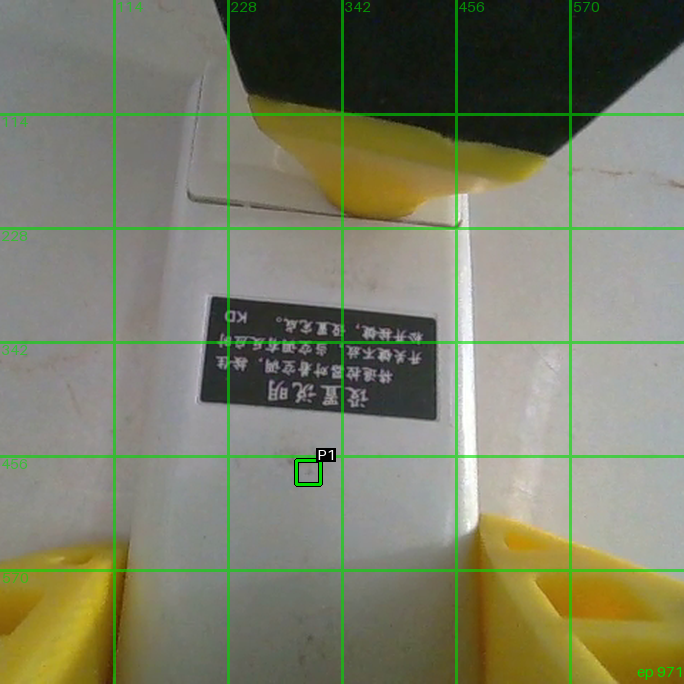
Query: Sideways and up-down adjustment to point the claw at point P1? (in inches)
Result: 0.1 right / 0.8 up
